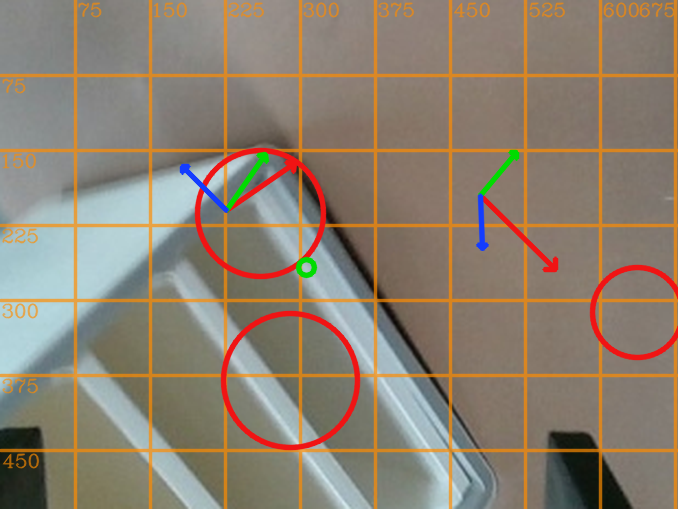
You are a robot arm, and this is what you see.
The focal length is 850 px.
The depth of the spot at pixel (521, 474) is 55.5cm.
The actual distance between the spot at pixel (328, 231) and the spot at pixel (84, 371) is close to 16.0cm.
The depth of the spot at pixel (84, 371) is 40.5cm.
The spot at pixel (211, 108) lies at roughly 50.6cm from the camera.
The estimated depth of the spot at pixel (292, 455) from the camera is 50.6cm.
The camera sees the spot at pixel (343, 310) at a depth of 51.0cm.
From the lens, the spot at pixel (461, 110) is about 37.7cm away.
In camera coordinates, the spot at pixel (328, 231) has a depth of 49.8cm.
